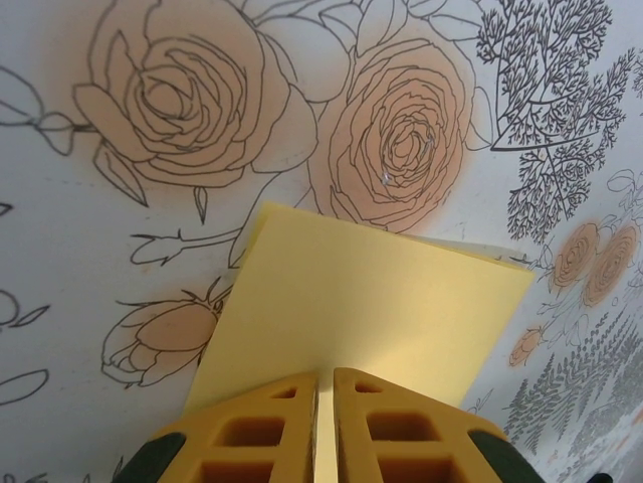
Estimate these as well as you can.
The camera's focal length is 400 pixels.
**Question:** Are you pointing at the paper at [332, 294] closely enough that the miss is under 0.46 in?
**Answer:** nope

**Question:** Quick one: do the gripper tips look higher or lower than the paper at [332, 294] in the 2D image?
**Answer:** lower

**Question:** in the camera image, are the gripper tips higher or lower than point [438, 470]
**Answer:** higher

